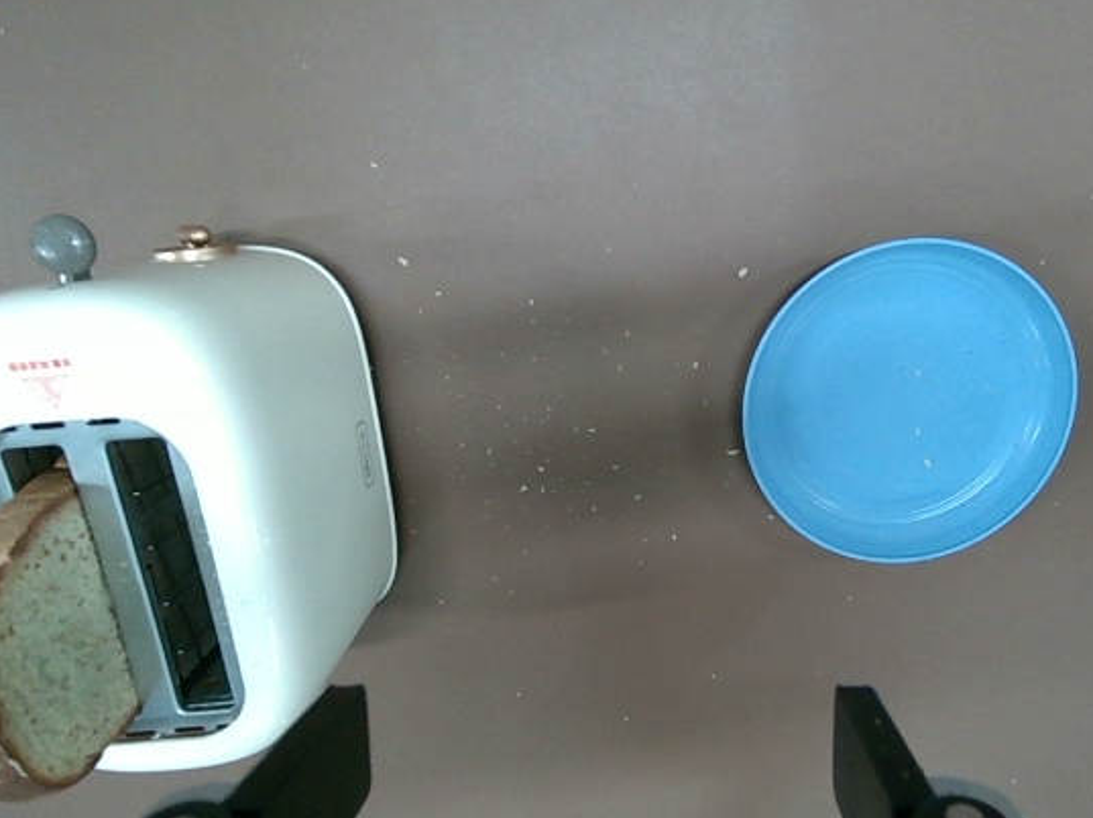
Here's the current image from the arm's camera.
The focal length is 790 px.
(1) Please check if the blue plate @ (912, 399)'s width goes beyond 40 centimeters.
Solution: no
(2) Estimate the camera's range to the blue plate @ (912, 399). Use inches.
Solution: 19 inches or so.
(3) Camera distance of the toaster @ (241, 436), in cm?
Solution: 33 centimeters.
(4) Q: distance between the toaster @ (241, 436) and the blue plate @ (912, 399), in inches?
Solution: My estimate is 14 inches.
